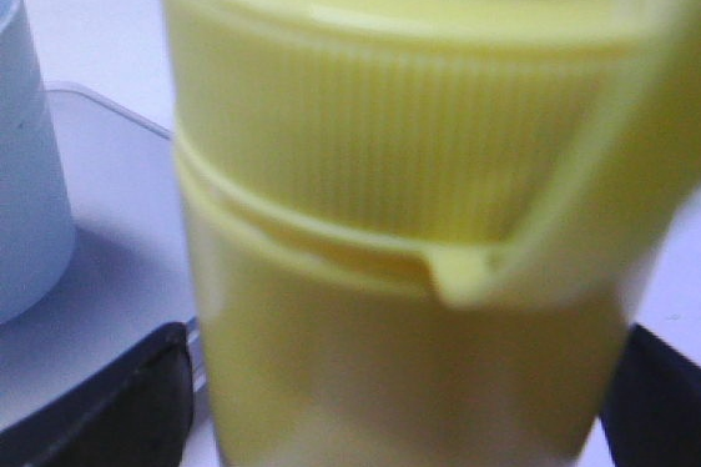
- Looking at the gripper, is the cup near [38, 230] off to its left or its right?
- Left, judging by the image.
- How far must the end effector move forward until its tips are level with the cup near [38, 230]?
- 2.1 inches ahead.
